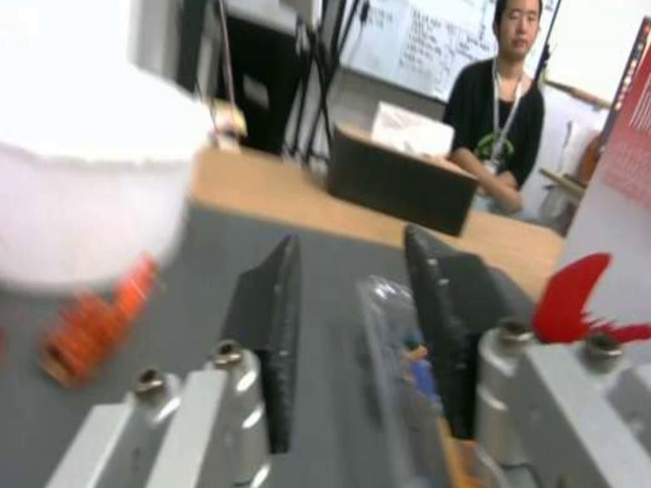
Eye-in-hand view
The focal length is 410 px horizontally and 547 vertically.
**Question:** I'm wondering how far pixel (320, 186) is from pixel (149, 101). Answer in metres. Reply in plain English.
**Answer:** 0.306 meters or so.

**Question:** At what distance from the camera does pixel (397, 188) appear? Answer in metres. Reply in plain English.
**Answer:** The camera is 0.620 meters from pixel (397, 188).

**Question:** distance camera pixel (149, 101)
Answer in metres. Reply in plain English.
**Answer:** Approximately 0.408 meters.

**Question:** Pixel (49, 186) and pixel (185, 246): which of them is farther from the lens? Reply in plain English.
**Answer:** Pixel (185, 246) sits farther back.

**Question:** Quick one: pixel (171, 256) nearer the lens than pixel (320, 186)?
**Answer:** Yes

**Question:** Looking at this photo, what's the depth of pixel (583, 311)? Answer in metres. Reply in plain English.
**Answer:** 0.403 meters or so.

